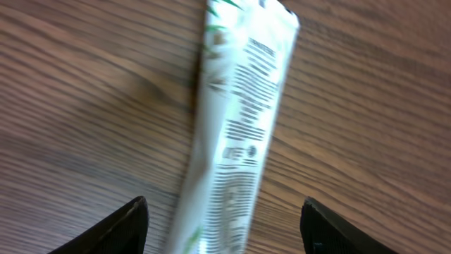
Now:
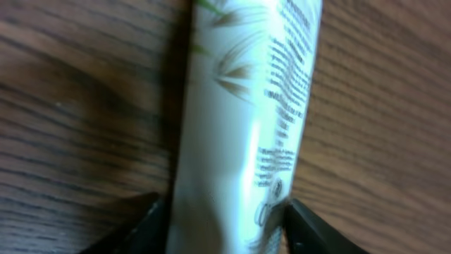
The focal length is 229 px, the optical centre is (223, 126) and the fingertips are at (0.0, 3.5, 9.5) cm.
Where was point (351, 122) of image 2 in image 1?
[326, 117]
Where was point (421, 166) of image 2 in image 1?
[397, 159]
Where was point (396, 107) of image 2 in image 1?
[370, 108]
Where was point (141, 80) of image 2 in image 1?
[177, 84]
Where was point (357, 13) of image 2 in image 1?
[330, 38]
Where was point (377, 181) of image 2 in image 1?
[351, 166]
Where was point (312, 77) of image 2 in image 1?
[282, 84]
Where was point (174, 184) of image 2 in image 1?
[194, 149]
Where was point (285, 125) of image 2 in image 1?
[254, 111]
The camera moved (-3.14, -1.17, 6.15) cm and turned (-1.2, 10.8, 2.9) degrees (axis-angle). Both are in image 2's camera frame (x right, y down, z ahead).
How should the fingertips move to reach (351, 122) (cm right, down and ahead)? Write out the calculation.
Same point in image 1: (326, 117)
Lens distortion: small
With the camera's turn undone = (326, 117) rotated by (1.2, -10.8, -2.9) degrees = (277, 109)
Parallax in x = 277 - 351 = -74 px
Pixels from centre = 277 - 223 = 54 px
Depth = (focal length · move right - pixels from centre · move ahead) / parallax = (229 · (-3.14) - 54 · 6.15) / (-74) = (-719.06 - 332.1) / (-74) = -1051.16 / (-74) = 14.2 cm
Right of the camera = (x - centre x) · depth / focal length = (351 - 223) · 14.2 / 229 = 7.9 cm
Down from the camera = (y - centre y) · depth / focal length = (122 - 126) · 14.2 / 229 = -0.2 cm
Offset = (right, down, depth) - fingertips = (7.9, -0.2, 14.2) - (0.0, 3.5, 9.5) = (7.9, -3.7, 4.7) cm
Between the fingers? no
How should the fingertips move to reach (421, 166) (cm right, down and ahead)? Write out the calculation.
Same point in image 1: (397, 159)
Lens distortion: small
With the camera's turn undone = (397, 159) rotated by (1.2, -10.8, -2.9) degrees = (338, 144)
Parallax in x = 338 - 421 = -83 px
Pixels from centre = 338 - 223 = 115 px
Depth = (focal length · move right - pixels from centre · move ahead) / parallax = (229 · (-3.14) - 115 · 6.15) / (-83) = (-719.06 - 707.25) / (-83) = -1426.31 / (-83) = 17.2 cm
Right of the camera ≈ 15.1 cm
Down from the camera ≈ 3.1 cm
Offset = (right, down, depth) - fingertips = (15.1, 3.1, 17.2) - (0.0, 3.5, 9.5) = (15.1, -0.4, 7.7) cm
Between the fingers? no
